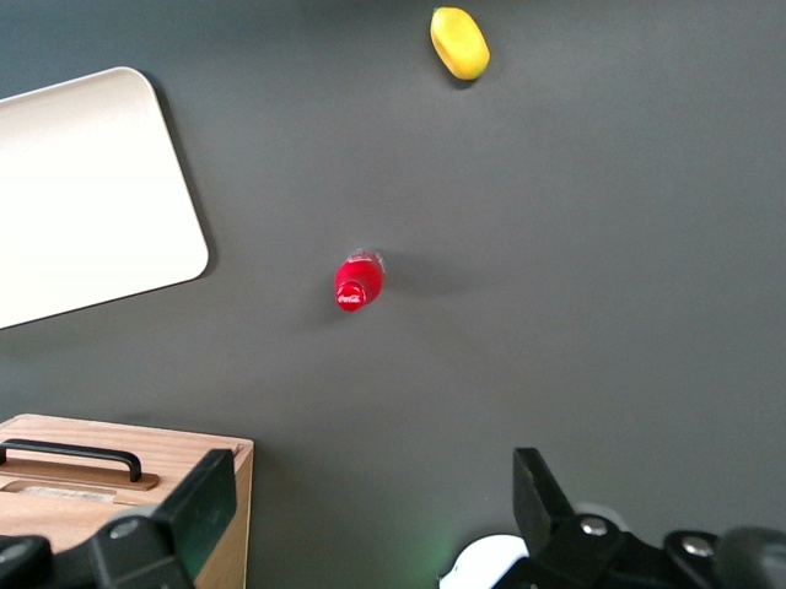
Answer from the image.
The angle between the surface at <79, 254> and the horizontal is 0 degrees.
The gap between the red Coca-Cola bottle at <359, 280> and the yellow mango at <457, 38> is 22.2 centimeters.
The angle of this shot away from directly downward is 12 degrees.
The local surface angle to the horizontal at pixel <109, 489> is 89 degrees.
